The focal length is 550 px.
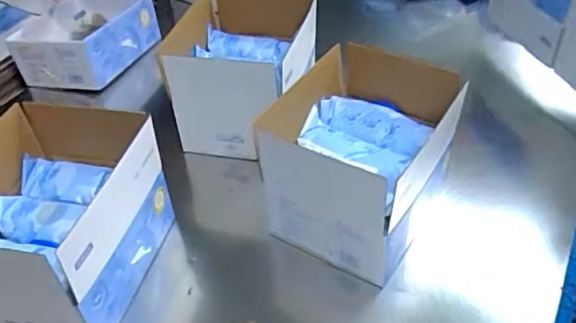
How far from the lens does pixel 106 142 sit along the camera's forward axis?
2.636 feet

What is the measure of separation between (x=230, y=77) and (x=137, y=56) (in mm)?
461

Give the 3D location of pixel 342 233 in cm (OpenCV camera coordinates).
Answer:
(7.2, 9.6, 72.8)

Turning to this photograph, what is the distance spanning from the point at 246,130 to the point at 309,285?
27.8cm

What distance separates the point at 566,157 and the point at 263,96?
679mm

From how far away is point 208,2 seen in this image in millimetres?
1088

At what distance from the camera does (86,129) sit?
2.580 feet

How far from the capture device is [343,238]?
736mm

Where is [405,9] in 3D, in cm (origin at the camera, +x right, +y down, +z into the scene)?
(31.5, -40.9, 148.1)

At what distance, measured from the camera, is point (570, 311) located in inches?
38.91

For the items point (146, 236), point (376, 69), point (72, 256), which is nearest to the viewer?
point (72, 256)

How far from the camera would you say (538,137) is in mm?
1169

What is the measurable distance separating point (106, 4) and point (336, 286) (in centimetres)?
88.0

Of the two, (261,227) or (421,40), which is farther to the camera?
(421,40)

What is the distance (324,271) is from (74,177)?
388mm

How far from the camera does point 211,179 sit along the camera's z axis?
1.019 m

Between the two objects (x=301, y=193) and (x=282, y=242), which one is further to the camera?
(x=282, y=242)

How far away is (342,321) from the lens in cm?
88.7

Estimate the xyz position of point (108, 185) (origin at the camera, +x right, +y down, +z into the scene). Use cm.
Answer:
(-21.6, 2.9, 66.3)

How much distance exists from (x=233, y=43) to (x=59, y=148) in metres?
0.383

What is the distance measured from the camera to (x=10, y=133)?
793 millimetres

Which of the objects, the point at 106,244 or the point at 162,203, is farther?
the point at 162,203

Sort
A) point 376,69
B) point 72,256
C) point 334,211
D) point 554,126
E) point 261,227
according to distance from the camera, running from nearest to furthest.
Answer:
point 72,256, point 334,211, point 376,69, point 261,227, point 554,126
